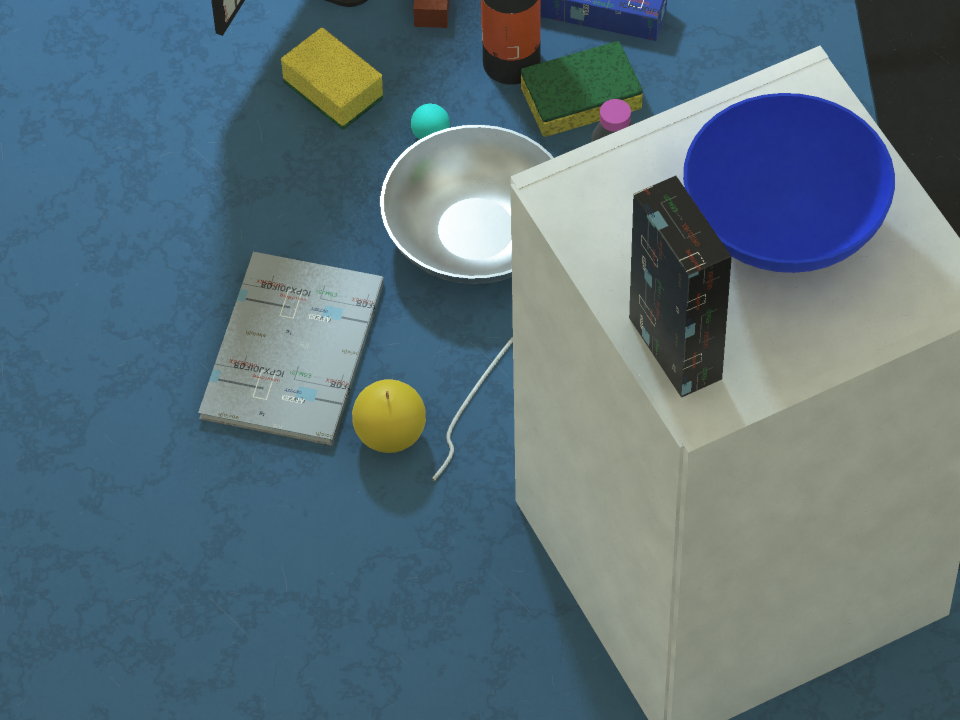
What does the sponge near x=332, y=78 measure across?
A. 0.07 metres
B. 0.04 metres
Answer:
A.
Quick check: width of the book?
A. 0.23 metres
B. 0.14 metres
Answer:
B.
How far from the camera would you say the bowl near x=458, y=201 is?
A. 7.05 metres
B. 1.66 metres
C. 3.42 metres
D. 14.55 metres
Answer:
C.
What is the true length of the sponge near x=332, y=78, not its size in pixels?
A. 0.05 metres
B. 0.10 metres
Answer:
B.
